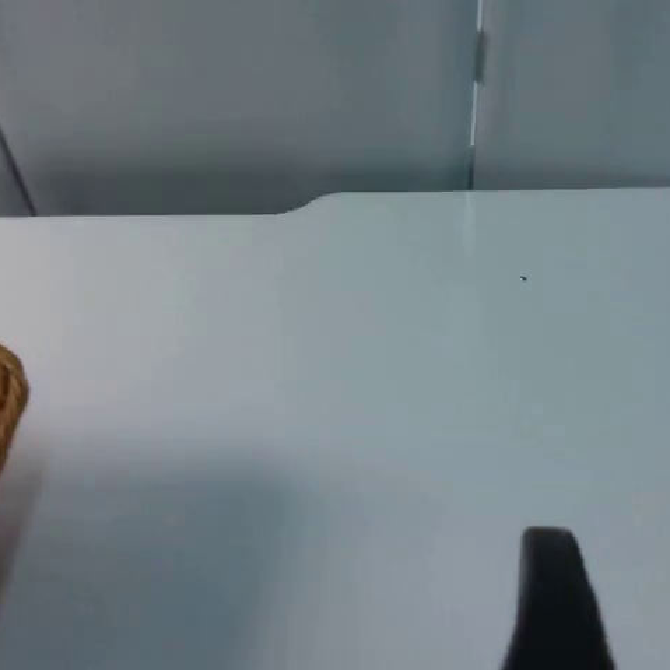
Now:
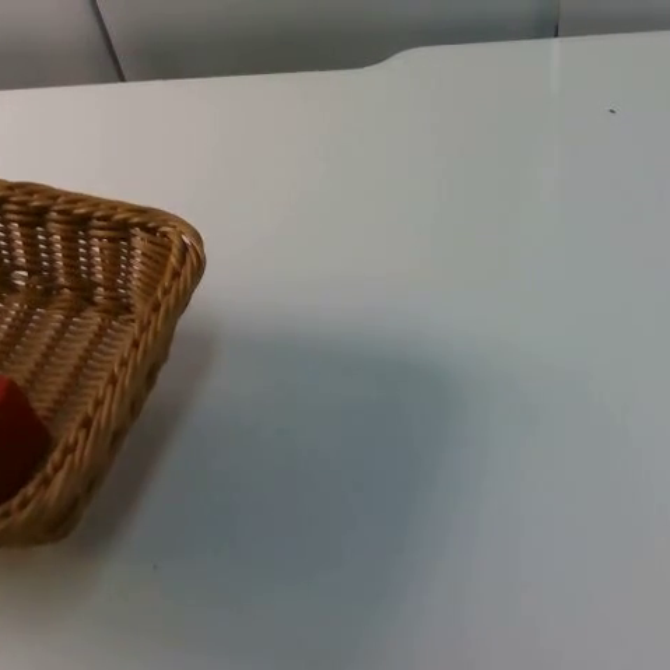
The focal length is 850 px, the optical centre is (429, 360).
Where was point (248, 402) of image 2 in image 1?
[156, 607]
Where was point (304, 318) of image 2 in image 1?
[216, 506]
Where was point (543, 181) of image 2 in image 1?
[457, 352]
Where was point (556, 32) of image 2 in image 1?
[470, 183]
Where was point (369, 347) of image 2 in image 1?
[283, 542]
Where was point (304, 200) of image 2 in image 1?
[219, 366]
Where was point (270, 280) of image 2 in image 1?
[183, 460]
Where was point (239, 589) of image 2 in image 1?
out of view
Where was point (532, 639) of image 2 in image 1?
out of view
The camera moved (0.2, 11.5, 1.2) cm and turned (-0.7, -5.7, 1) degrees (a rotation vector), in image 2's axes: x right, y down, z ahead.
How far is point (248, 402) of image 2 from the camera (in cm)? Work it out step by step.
Match in image 1: (156, 607)
Lens distortion: small
Corrected for the turn = (156, 607) rotated by (0.7, 5.7, -1) degrees = (252, 593)
Shift in y = 593 - 402 = 191 px
Pixels from centre = 593 - 360 = 233 px
Depth = (focal length * move down - pixels from centre * move ahead) / shift = (850 * 11.5 - 233 * 1.2) / 191 = (9775 - 279.6) / 191 = 9495.4 / 191 = 49.7 cm
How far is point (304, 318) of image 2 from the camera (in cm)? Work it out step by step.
Match in image 1: (216, 506)
Lens distortion: small
Corrected for the turn = (216, 506) rotated by (0.7, 5.7, -1) degrees = (307, 495)
Shift in y = 495 - 318 = 177 px
Pixels from centre = 495 - 360 = 135 px
Depth = (focal length * move down - pixels from centre * move ahead) / shift = (850 * 11.5 - 135 * 1.2) / 177 = (9775 - 162) / 177 = 9613 / 177 = 54.3 cm
